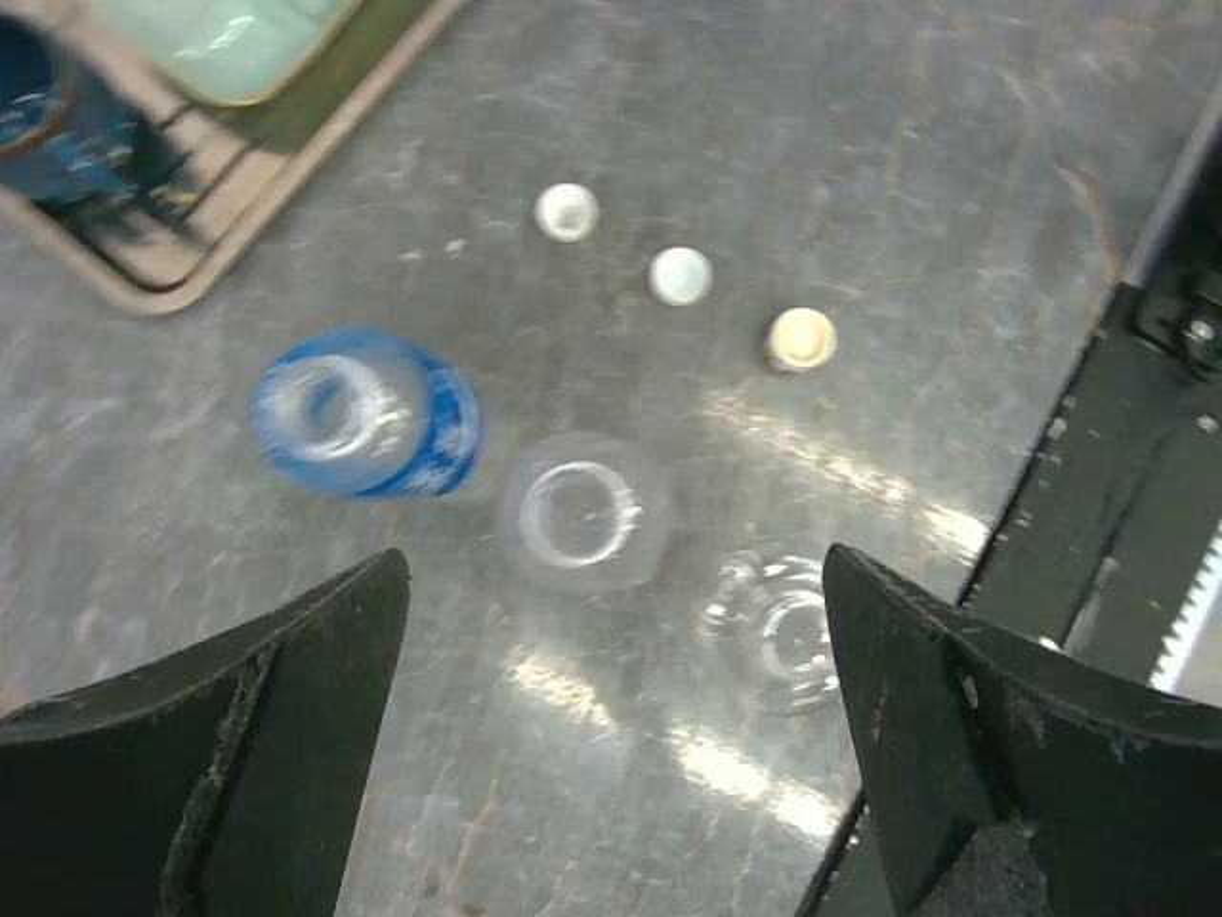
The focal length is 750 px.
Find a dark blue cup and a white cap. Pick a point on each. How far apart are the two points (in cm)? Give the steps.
Dark blue cup: at (65, 125), depth ≈ 36.8 cm
White cap: at (804, 333), depth ≈ 41.2 cm
Difference in the image plane ≈ 39.0 cm
Depth difference = 41.2 - 36.8 = 4.4 cm
Total distance = √(difference in the image plane² + depth difference²) = √(39.0² + 4.4²) = 39.2 cm
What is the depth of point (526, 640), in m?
0.419
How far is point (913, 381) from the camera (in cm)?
43.5
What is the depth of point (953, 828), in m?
0.093
